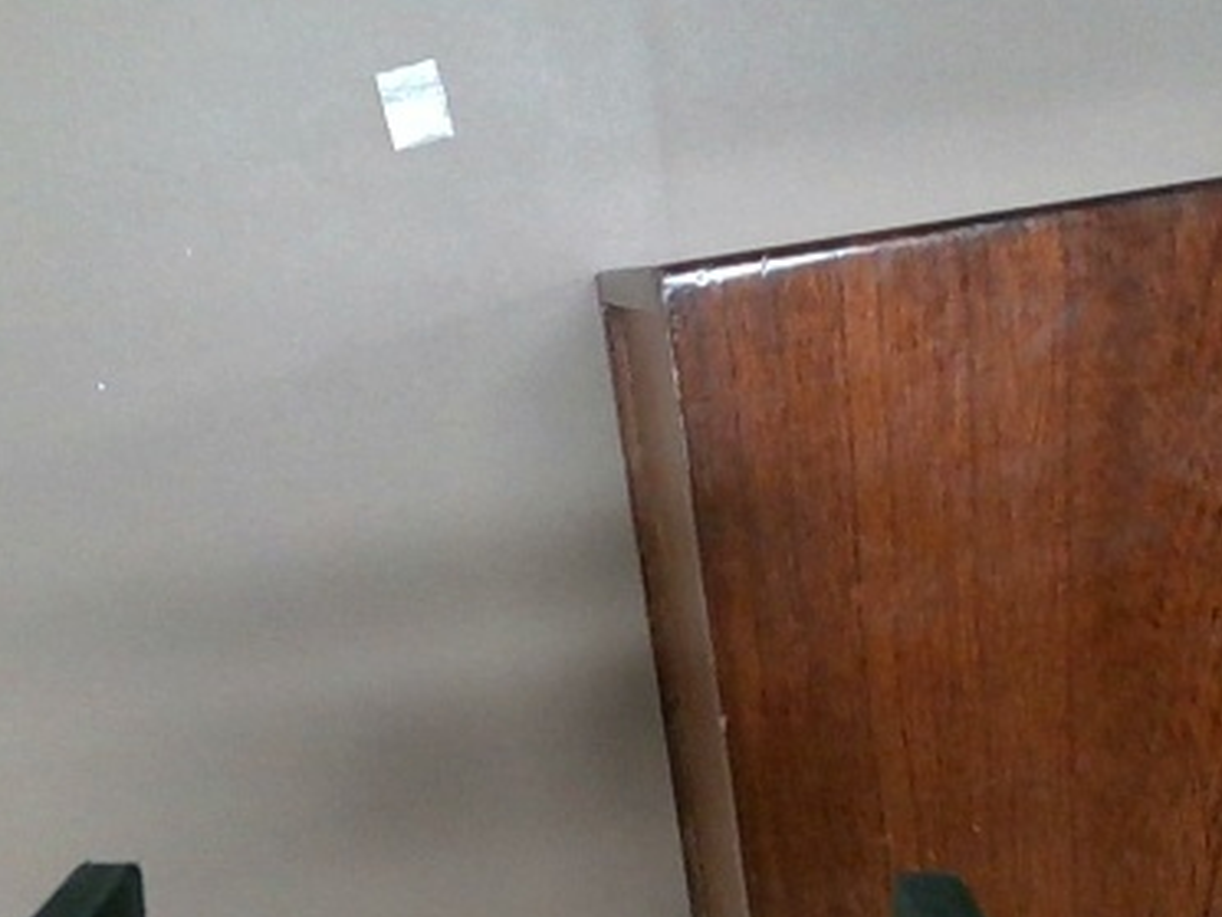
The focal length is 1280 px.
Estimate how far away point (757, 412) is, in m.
0.301
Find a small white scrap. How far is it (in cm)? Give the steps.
Position in the image: (415, 93)
Edge pixels: (405, 65), (424, 142)
Apparent size = sqrt((424 - 405)^2 + (142 - 65)^2) = 79 px
Real size: about 2.9 cm
Distance from the camera = focal length * real size / apparent size = 1280 * 2.9 / 79 = 47.0 cm
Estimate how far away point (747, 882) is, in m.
0.321
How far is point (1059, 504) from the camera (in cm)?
30.8
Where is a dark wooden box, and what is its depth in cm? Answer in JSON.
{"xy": [1098, 543], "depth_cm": 31.0}
